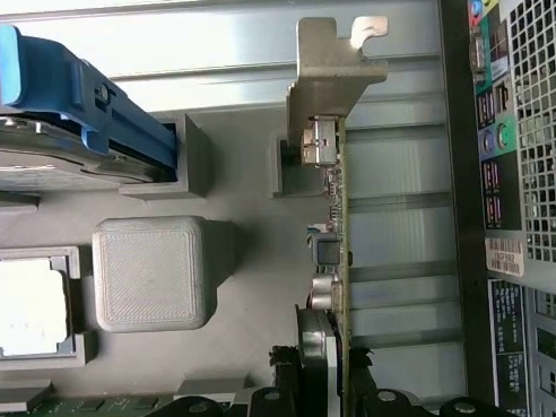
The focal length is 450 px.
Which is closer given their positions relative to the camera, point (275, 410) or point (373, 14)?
point (275, 410)

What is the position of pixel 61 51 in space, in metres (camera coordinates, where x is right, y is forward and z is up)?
(-0.049, 0.104, 0.035)

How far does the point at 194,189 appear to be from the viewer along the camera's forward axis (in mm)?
225

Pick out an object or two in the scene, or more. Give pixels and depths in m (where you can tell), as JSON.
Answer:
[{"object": "gpu", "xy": [333, 226]}, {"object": "blue rail", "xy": [84, 84], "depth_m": 0.113}, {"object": "bare tray", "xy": [242, 214], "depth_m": 0.252}]

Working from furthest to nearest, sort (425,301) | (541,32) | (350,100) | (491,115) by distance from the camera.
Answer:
(425,301) → (491,115) → (541,32) → (350,100)

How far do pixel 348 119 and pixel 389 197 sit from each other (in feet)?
0.165

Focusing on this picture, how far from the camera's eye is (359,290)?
253 millimetres

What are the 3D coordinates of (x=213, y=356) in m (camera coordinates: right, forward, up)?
(-0.037, 0.248, -0.084)

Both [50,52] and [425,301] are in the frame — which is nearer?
[50,52]

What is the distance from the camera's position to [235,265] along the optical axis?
25.0cm

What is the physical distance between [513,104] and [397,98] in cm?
6.9

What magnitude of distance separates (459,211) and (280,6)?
15.3 centimetres

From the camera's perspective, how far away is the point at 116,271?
0.362 feet

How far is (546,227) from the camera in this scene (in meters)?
0.182

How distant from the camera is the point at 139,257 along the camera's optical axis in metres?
0.110

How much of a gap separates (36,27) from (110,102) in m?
0.170

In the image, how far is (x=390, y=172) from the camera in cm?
25.4

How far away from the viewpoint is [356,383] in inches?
4.82
